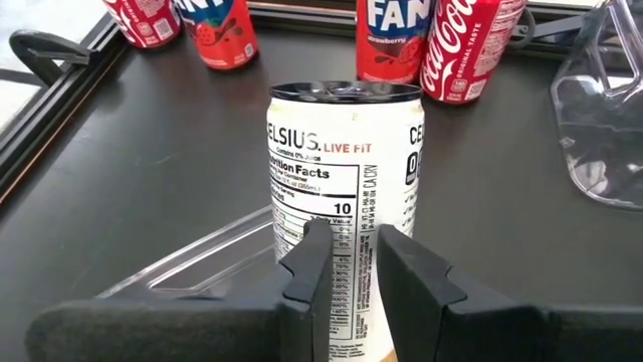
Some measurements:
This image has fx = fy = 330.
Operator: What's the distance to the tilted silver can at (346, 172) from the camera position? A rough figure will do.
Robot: Somewhere near 95 mm.
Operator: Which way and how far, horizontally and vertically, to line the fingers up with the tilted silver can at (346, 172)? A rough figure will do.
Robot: It needs 4 mm left and 26 mm up.
